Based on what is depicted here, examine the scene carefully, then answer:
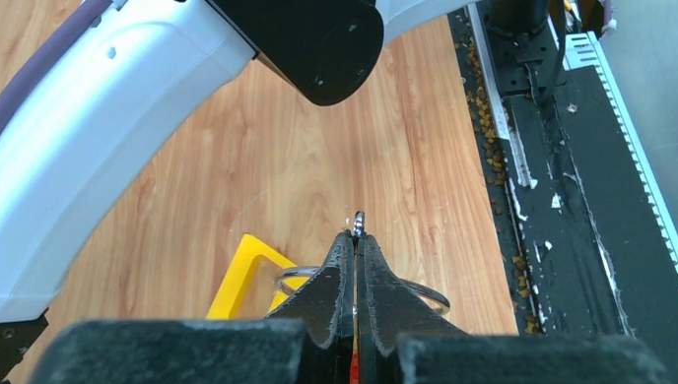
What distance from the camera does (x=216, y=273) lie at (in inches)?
16.55

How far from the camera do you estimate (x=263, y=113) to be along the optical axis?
497 millimetres

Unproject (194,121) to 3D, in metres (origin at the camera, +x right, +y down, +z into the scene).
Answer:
(-0.170, -0.083, 0.512)

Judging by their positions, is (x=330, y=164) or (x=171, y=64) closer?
(x=171, y=64)

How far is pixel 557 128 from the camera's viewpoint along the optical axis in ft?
1.364

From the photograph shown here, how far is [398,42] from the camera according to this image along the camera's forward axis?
1.662 feet

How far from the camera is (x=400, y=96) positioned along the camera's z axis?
47.1cm

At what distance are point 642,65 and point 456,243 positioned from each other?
0.925 feet

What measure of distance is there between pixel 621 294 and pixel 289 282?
0.929ft

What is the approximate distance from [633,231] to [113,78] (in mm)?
402

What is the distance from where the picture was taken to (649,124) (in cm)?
40.0

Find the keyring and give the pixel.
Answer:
(429, 293)

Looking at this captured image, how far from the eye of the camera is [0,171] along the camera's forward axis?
0.611ft

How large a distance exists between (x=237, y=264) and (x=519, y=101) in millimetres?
332

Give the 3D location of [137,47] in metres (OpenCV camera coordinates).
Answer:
(-0.083, -0.059, 0.179)

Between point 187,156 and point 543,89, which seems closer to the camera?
point 543,89

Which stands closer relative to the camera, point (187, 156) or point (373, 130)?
point (373, 130)

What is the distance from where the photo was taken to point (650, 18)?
45.4cm
